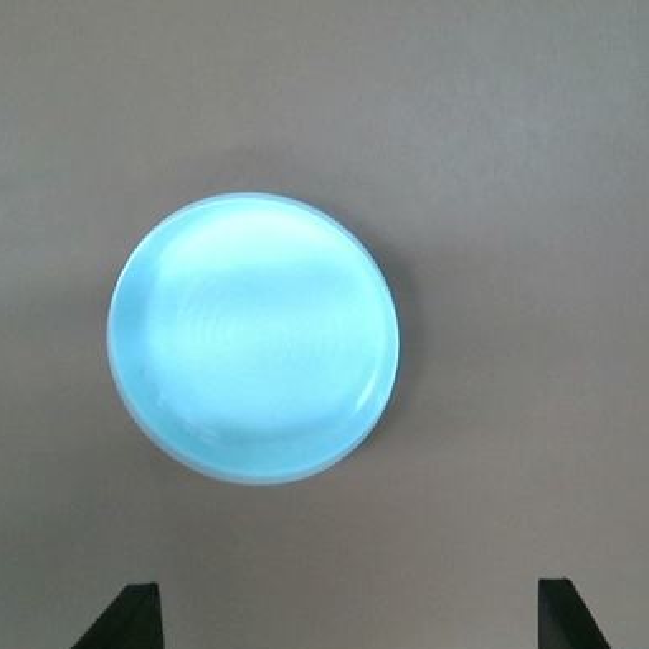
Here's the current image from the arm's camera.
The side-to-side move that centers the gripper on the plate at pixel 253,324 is 7.7 cm to the left.
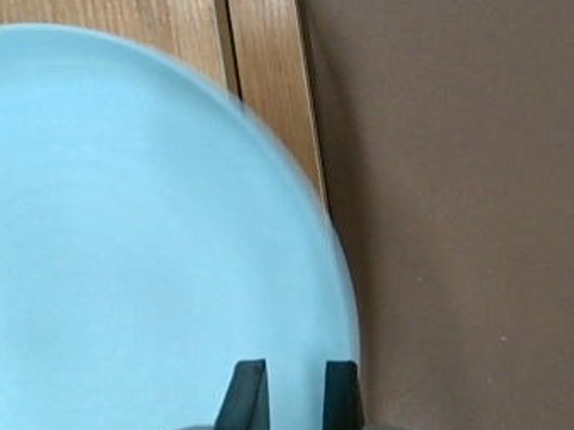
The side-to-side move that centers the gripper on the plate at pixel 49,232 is 7.7 cm to the left.
